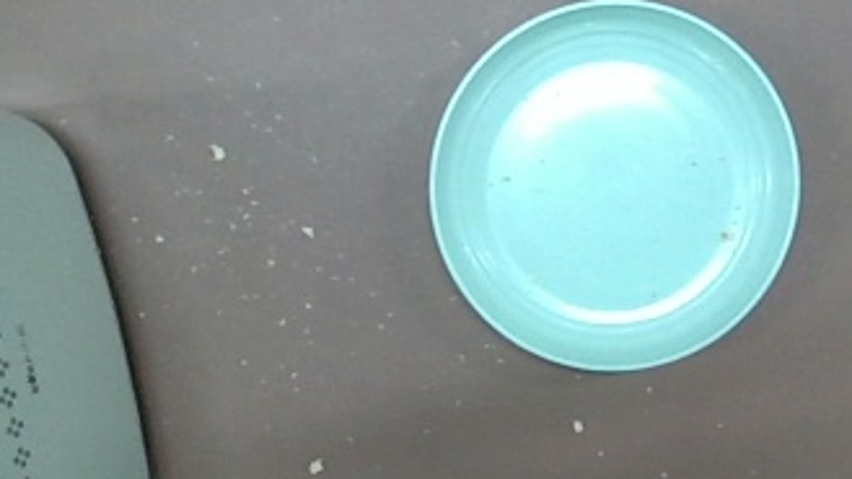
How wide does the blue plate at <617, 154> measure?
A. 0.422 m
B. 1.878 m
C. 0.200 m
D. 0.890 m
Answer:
C
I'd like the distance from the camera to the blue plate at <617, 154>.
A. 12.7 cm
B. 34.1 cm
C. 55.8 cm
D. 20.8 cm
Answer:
C
